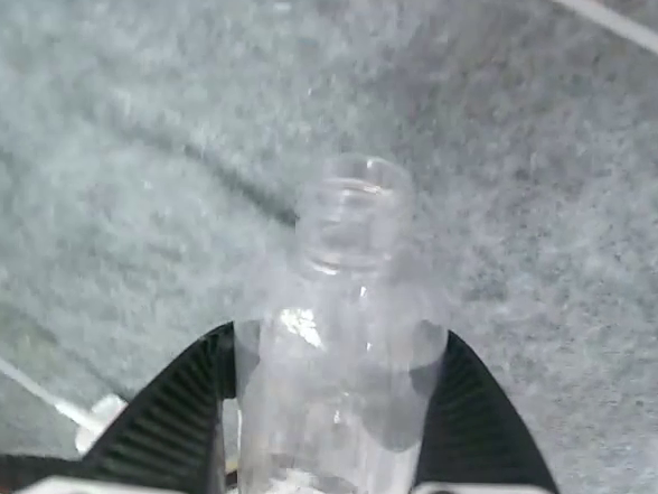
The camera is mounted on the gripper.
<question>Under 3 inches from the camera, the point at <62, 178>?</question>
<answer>no</answer>
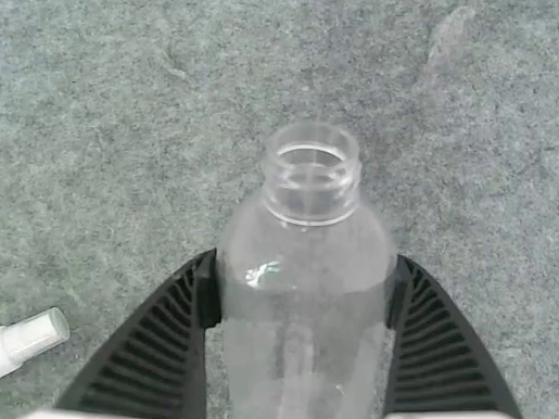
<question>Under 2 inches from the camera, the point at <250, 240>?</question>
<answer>no</answer>
